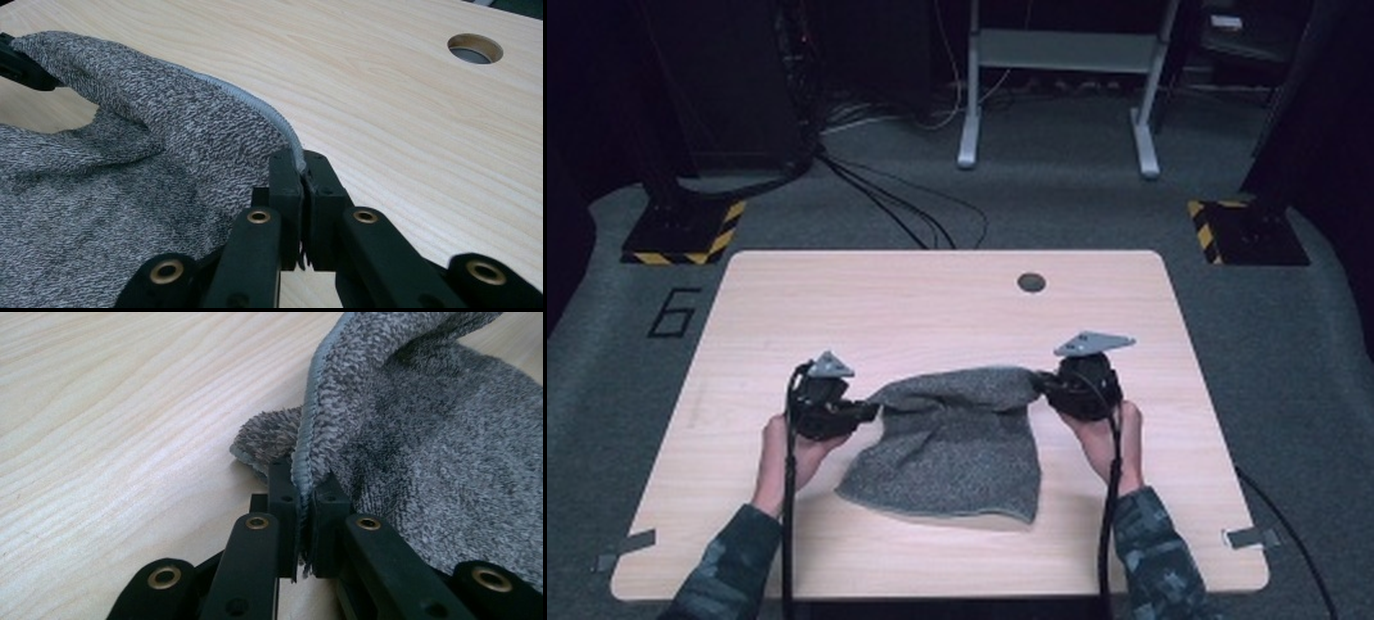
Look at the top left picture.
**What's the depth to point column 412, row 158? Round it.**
21 centimeters

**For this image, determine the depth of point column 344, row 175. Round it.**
21 centimeters

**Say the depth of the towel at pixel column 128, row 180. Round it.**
21 centimeters

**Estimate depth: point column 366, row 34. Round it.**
30 centimeters

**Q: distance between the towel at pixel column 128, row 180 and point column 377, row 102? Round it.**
21 centimeters

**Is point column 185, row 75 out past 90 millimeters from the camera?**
yes

